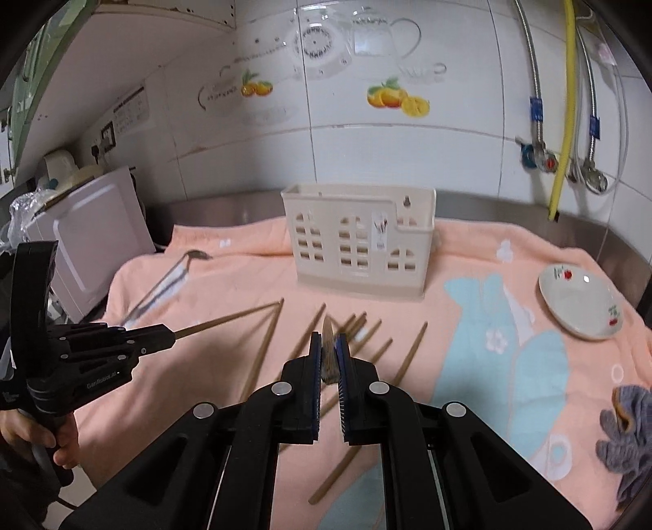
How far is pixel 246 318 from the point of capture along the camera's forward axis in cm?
33.0

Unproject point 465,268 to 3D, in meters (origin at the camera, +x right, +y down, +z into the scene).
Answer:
(0.237, -0.015, 0.377)

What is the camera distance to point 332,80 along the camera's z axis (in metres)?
0.313

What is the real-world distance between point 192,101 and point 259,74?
0.165 meters

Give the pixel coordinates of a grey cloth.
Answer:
(628, 436)

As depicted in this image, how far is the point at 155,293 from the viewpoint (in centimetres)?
38.8

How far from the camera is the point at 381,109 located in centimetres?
32.6

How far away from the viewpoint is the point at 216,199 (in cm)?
46.9

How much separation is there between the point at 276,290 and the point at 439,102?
394mm

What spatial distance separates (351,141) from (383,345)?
31.8 centimetres

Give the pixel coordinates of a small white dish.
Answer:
(579, 302)

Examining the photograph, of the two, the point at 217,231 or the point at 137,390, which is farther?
the point at 217,231

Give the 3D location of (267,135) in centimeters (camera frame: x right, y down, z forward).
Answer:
(-10.4, -25.7, 39.5)

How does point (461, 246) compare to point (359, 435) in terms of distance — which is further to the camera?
point (461, 246)

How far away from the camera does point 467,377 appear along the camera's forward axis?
22.1 centimetres

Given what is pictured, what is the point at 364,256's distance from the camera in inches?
12.38

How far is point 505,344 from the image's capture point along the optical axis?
0.243 metres

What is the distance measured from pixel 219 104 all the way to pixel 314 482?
58.0 centimetres

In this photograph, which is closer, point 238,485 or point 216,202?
point 238,485
